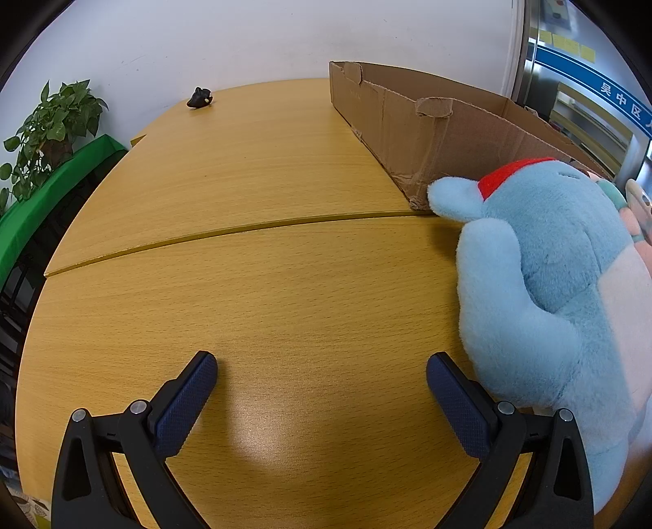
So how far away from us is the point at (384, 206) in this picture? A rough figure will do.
0.18 metres
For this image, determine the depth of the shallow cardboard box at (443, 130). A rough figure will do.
0.12 metres
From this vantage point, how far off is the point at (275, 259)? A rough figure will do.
0.15 metres
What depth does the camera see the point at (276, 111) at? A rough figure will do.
0.35 metres
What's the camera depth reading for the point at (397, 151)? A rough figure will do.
0.18 metres
